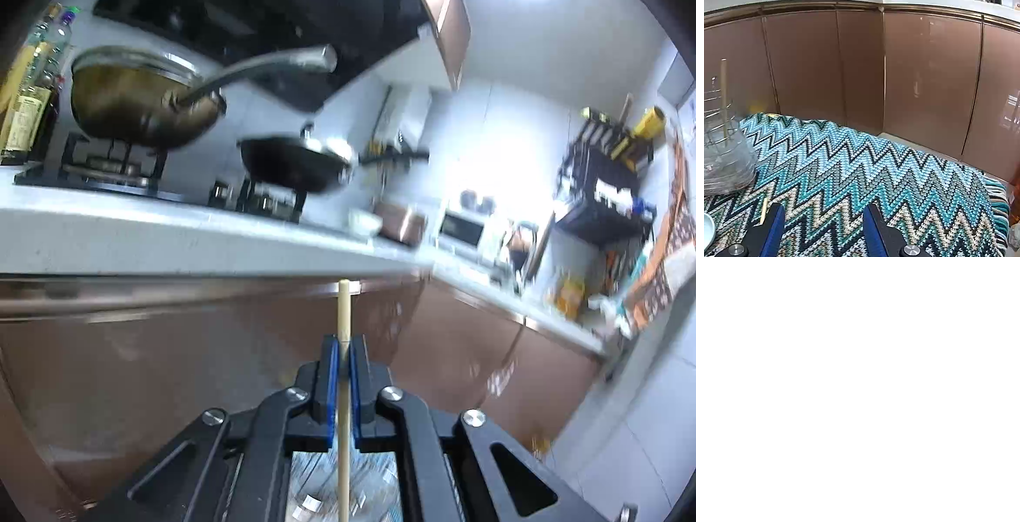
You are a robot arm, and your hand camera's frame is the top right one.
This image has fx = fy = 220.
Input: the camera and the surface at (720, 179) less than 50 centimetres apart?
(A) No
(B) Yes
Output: B
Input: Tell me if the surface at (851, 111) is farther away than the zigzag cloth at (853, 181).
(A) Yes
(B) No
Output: A
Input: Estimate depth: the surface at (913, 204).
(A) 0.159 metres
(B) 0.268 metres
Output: B
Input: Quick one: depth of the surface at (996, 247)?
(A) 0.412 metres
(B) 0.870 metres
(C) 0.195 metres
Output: C
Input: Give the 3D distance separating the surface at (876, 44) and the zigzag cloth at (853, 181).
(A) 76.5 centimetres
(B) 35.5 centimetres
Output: A
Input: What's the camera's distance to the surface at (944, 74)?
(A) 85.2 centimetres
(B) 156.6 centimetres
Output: A
